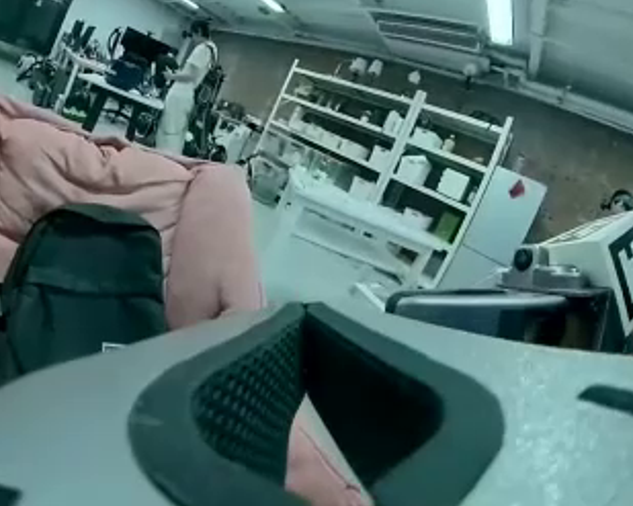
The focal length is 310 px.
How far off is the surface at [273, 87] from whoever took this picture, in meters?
4.501 m

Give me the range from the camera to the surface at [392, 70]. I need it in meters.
3.504 m

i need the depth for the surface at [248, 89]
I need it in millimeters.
4758 mm

